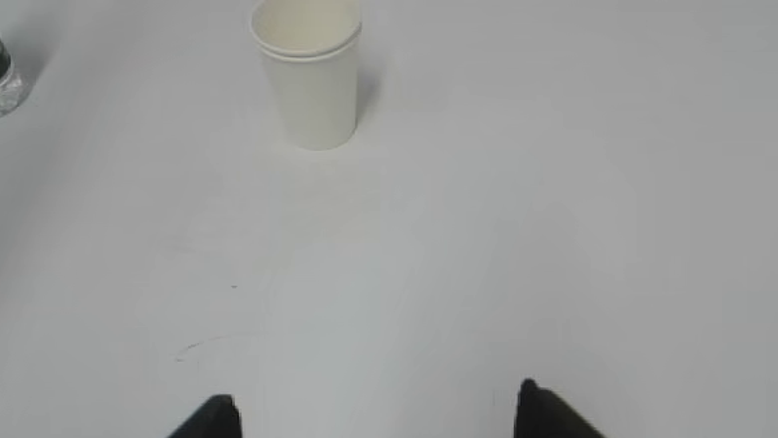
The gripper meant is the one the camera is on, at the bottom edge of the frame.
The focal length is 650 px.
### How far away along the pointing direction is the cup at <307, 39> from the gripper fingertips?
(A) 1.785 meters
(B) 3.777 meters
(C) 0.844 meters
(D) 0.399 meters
D

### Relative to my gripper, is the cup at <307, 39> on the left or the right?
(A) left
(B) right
A

